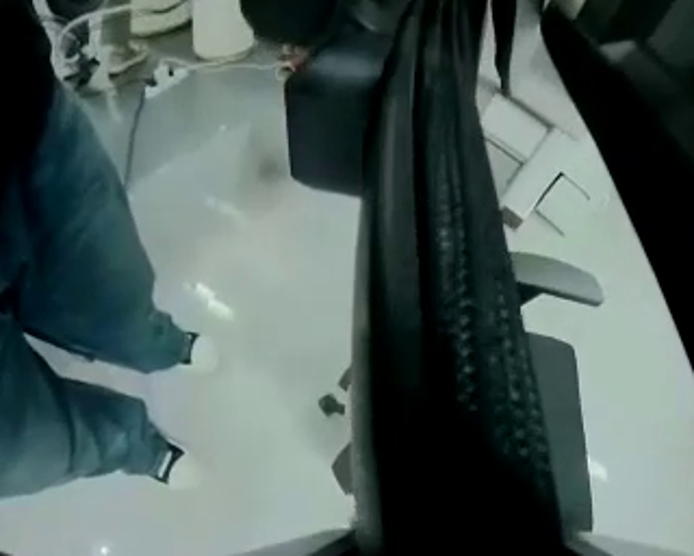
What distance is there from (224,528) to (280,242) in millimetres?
1018

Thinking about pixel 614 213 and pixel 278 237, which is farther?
pixel 614 213

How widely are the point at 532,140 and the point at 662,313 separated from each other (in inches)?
68.04

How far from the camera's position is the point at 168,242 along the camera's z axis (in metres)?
1.32

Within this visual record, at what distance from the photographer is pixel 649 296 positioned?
160.2 cm

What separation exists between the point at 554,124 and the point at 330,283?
932mm

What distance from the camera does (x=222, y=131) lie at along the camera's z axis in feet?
4.77

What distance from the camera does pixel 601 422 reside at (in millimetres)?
1071

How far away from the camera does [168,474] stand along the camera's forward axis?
815 mm

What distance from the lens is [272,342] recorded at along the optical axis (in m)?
1.14

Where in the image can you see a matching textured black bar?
(454, 307)

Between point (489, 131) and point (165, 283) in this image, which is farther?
point (165, 283)

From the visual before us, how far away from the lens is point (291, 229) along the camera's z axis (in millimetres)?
1425

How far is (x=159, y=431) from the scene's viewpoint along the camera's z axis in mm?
935

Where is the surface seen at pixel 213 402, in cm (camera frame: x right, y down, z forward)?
(-43.5, 36.2, 100.4)

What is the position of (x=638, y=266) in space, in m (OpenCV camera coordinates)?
(1.950, -0.222, 1.724)

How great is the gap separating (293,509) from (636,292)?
2.25 meters
